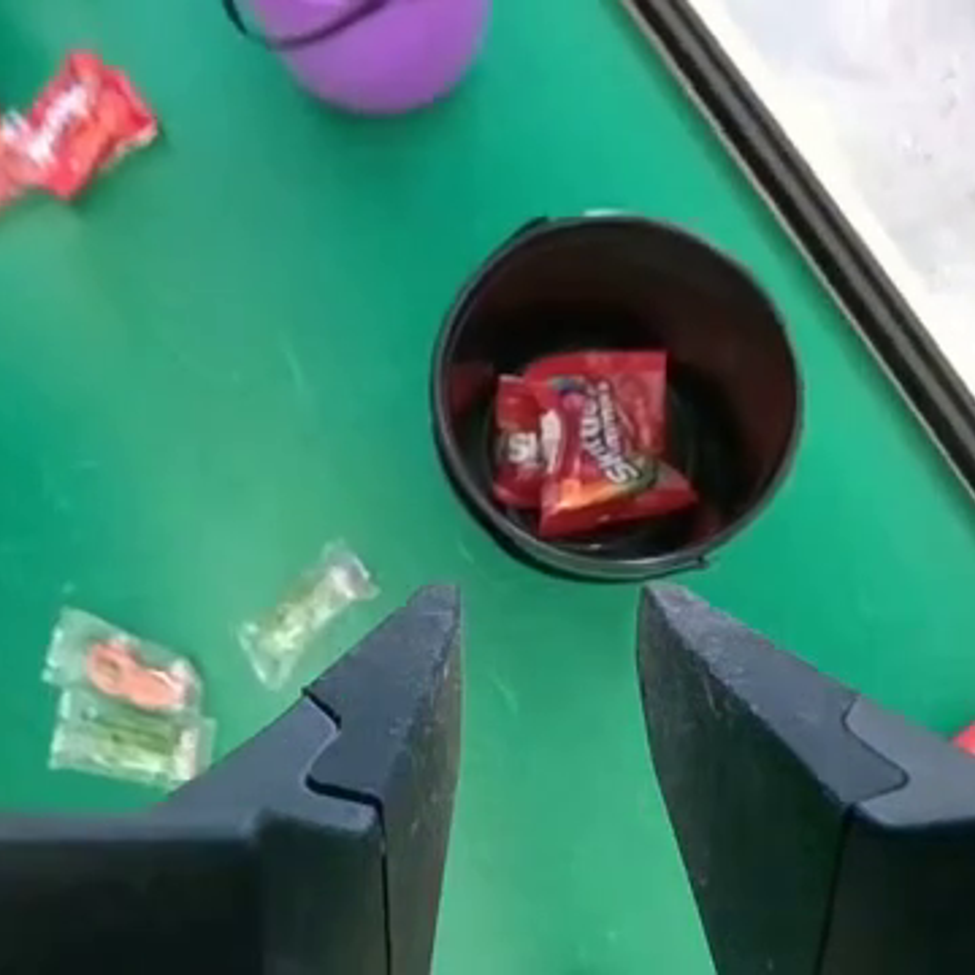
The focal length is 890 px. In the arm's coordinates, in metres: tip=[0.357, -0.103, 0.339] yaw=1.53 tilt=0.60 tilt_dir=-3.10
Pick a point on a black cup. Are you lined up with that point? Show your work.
Black cup: at (732, 348)
Spot straight below the gripper: (549, 677)
Offset right in the picture ≈ 0.082 m
Offset up in the picture ≈ 0.141 m
Picture right, in the arm's axes = (cos(yaw), sin(yaw)) = (cos(1.53), sin(1.53)) = (0.041, 0.999)
Picture up, in the arm's axes = (-sin(yaw), cos(yaw)) = (-0.999, 0.041)
Move = offset right × picture right + offset up × picture up = 0.082 × (0.041, 0.999) + 0.141 × (-0.999, 0.041) = (-0.137, 0.088) m
Goal = tip + move = (0.357, -0.103) + (-0.137, 0.088) = (0.220, -0.015) m
Distance to move = √((-0.137)² + 0.088²) = 0.163 m
Lined up (within 0.02 m)? 0.163 ≥ 0.02, so no
